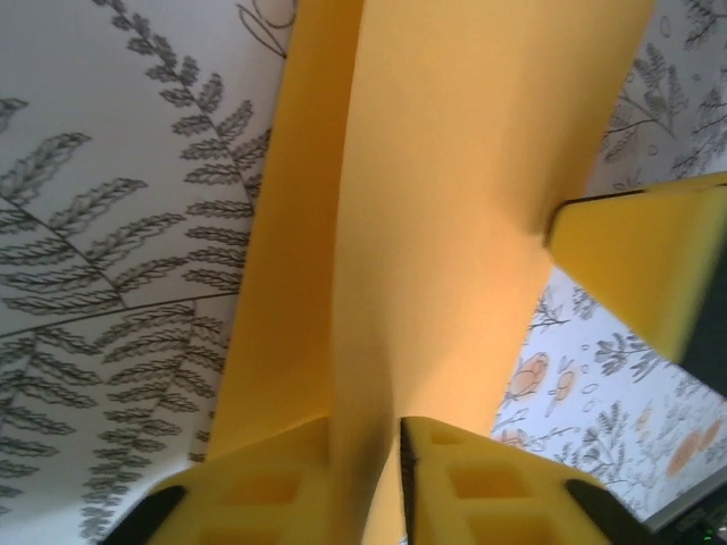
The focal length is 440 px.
**Ranking the orange sheet at (454,204) and the surface at (524,399) by distance from the camera, which comes out farther?**
Probably the surface at (524,399).

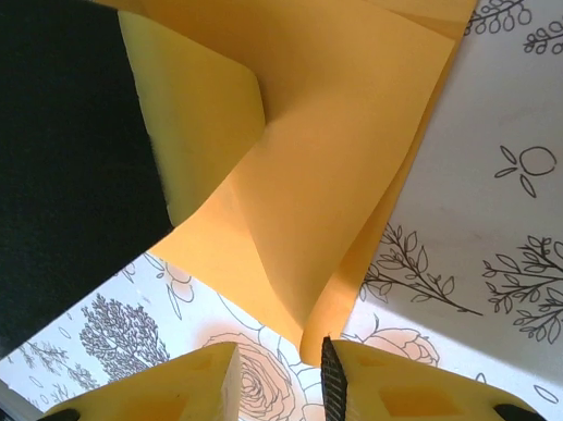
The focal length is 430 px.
**Ranking the surface at (327,62) and the surface at (53,149) by distance from the camera, which comes out farther?**
Probably the surface at (327,62).

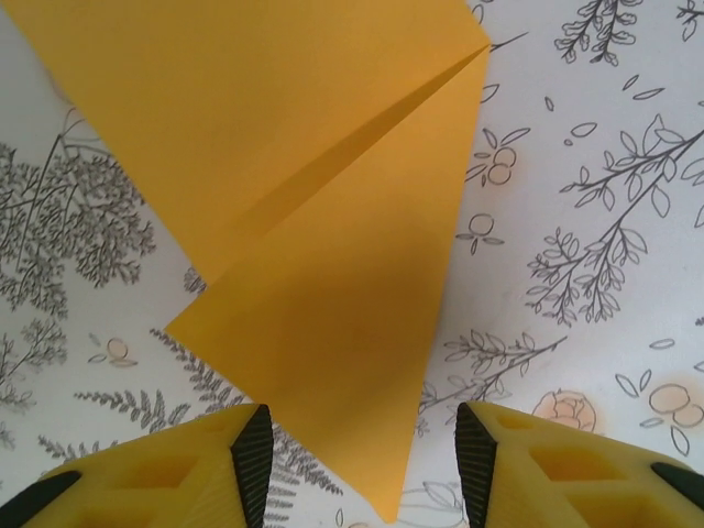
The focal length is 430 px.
**Ranking the table at (594,165) and the surface at (123,350) by distance from the camera, which comes out farther?**
Probably the surface at (123,350).

